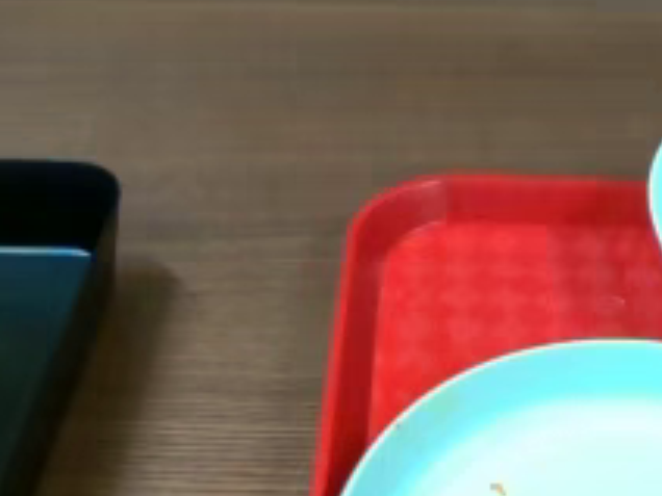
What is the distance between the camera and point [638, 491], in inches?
12.0
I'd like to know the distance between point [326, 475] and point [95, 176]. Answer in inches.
5.6
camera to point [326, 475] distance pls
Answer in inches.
12.1
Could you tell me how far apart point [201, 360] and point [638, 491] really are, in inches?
5.9
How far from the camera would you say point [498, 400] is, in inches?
12.5
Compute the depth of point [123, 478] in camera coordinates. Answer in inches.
12.5
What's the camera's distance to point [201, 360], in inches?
14.1
